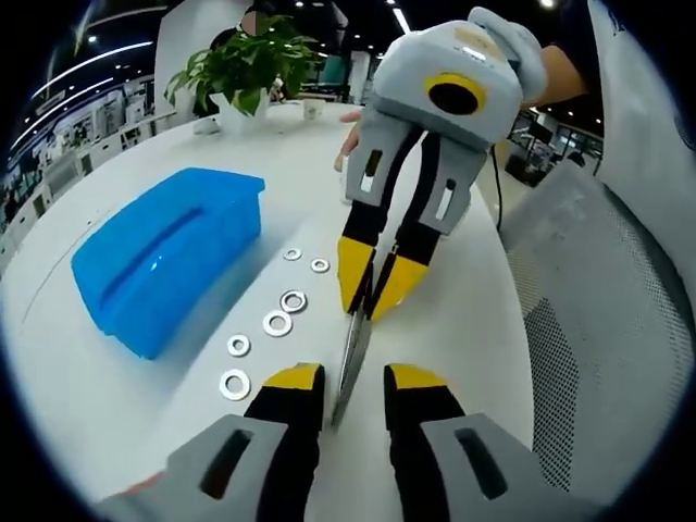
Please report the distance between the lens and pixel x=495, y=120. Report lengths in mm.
It's about 77 mm away.
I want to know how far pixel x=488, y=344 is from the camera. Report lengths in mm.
Estimated at 149 mm.
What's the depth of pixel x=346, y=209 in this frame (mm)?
The depth is 257 mm.
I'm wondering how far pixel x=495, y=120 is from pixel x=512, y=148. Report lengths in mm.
Just about 5637 mm.
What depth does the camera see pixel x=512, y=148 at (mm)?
Maybe 3725 mm.
